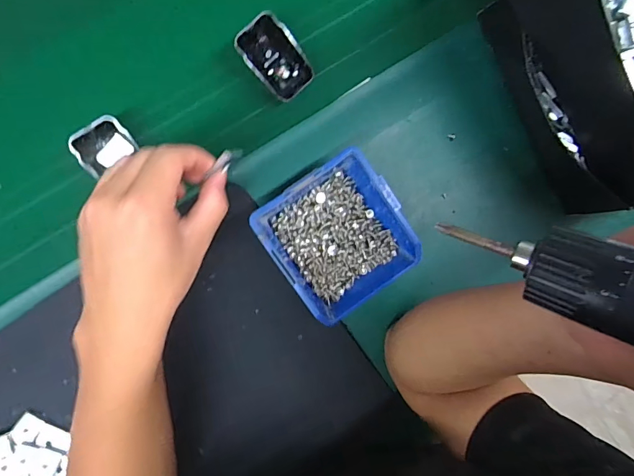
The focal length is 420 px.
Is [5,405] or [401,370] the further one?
[5,405]

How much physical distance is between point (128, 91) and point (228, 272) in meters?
0.192

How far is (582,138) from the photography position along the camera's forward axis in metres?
0.354

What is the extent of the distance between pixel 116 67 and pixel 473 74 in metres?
0.345

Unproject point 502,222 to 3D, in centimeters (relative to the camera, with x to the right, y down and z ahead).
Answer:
(19.3, -1.6, 42.7)

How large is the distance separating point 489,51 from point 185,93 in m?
0.300

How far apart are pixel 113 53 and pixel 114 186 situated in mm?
210

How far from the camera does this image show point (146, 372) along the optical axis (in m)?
0.279

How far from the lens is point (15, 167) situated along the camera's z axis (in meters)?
0.403

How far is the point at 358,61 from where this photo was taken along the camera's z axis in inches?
16.08

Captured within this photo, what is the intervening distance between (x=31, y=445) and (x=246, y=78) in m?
0.392

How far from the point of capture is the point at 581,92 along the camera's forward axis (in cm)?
32.2

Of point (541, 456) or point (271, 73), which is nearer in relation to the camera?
point (541, 456)

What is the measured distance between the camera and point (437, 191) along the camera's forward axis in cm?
42.6

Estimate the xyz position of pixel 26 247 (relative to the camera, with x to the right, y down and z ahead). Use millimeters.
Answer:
(-269, 8, 407)

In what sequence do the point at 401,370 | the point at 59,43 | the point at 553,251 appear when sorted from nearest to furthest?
1. the point at 553,251
2. the point at 401,370
3. the point at 59,43

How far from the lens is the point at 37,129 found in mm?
400

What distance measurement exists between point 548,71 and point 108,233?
356 mm

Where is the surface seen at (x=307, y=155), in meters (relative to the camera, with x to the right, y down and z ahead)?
(-0.008, -0.080, 0.412)

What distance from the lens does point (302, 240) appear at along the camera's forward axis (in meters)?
0.391

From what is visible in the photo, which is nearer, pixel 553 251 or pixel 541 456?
pixel 553 251

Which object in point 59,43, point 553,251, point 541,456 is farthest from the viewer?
point 59,43

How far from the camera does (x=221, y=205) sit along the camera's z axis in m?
0.302
